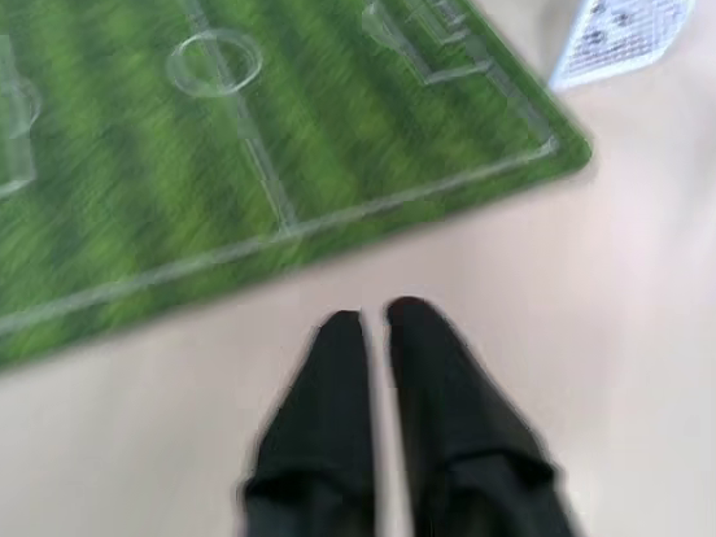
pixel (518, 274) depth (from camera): 0.180 m
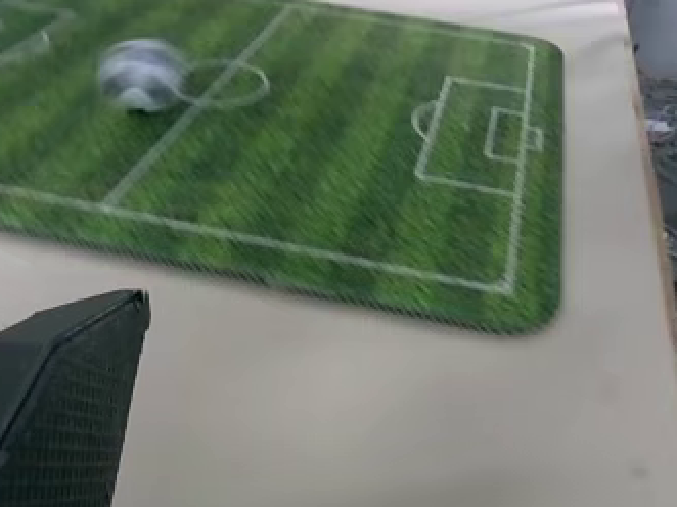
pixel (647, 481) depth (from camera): 0.150 m
